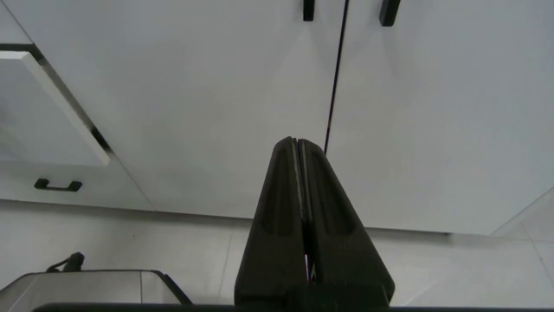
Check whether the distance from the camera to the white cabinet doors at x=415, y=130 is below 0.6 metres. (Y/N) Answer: Y
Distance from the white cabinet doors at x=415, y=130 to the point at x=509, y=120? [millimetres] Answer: Roughly 130 millimetres.
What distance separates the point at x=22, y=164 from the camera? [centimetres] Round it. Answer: About 58 centimetres.
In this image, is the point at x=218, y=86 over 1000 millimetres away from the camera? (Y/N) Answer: N
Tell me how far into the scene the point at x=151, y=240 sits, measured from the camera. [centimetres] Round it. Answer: Its depth is about 74 centimetres.
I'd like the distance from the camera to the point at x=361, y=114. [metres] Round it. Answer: That's 0.43 metres.
